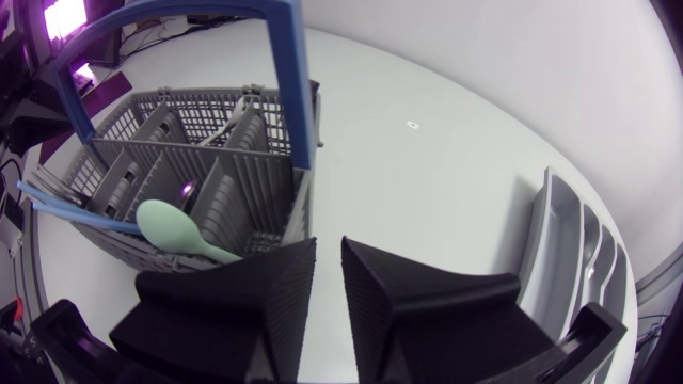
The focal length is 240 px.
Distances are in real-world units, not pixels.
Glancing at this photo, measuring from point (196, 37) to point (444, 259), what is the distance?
35.76 inches

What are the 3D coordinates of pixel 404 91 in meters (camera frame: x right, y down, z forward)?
(0.143, -0.174, 0.439)

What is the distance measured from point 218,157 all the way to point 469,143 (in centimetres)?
36.8

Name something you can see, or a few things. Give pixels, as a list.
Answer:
- thin blue rod (64, 206)
- pale green spoon (179, 228)

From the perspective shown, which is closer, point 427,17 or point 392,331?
point 392,331

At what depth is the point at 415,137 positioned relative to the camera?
1.145ft

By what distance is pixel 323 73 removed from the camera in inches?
17.93

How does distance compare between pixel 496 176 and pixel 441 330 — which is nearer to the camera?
pixel 441 330

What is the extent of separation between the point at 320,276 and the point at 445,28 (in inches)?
22.66

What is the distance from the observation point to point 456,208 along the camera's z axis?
0.889 ft

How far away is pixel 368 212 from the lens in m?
0.260

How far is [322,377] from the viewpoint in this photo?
0.152 metres

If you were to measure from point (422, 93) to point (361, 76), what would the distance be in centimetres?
12.8

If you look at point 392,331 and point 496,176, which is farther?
point 496,176

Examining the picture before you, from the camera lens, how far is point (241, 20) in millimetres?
749

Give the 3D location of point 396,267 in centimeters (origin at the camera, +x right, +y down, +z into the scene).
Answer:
(1.8, 2.5, 6.4)

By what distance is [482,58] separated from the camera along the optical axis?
431 millimetres

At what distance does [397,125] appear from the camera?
364mm
